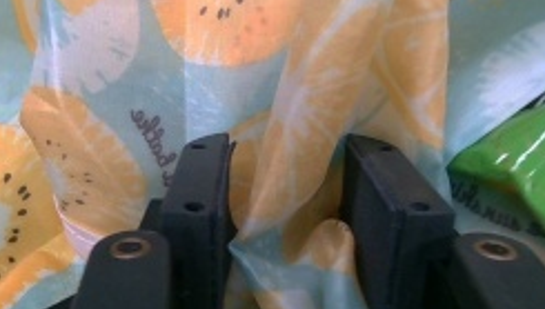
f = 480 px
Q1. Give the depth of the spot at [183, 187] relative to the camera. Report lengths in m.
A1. approximately 0.07 meters

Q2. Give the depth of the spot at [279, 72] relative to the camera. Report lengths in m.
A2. approximately 0.08 meters

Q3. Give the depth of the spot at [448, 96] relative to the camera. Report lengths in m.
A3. approximately 0.10 meters

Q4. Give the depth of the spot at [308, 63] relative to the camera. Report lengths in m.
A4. approximately 0.07 meters

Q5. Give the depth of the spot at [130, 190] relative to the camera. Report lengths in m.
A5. approximately 0.08 meters

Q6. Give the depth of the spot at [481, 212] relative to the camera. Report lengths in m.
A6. approximately 0.09 meters

